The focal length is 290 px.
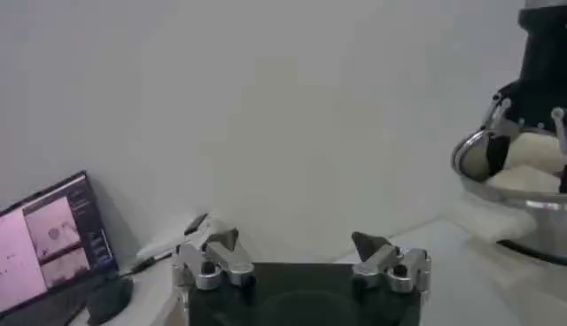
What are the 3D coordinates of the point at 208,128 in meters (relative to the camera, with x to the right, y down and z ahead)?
(-0.174, -0.087, 0.672)

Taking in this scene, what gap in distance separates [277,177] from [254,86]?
210mm

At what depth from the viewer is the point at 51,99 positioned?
0.70m

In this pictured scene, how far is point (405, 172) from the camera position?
64.2 cm

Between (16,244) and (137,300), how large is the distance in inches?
20.55

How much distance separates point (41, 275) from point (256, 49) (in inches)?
30.41

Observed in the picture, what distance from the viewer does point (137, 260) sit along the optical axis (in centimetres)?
65.9

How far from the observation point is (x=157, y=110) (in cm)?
67.8

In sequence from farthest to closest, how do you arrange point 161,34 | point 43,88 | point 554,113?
1. point 43,88
2. point 161,34
3. point 554,113

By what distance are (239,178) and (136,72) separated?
338 millimetres

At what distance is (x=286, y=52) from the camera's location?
0.62 metres

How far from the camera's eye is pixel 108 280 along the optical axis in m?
0.61

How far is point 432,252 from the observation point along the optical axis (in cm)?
57.4

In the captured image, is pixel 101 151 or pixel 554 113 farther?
pixel 101 151

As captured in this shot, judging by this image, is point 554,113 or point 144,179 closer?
point 554,113

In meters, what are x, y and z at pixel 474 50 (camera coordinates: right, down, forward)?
(0.377, -0.230, 0.575)

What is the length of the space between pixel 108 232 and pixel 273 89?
1.839ft

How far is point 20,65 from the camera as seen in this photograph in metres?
0.69

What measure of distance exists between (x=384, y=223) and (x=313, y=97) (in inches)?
12.89

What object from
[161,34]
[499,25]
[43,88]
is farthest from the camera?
[43,88]

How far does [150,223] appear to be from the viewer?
0.74m

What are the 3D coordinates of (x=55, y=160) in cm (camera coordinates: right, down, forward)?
(-58.1, -1.5, 73.6)
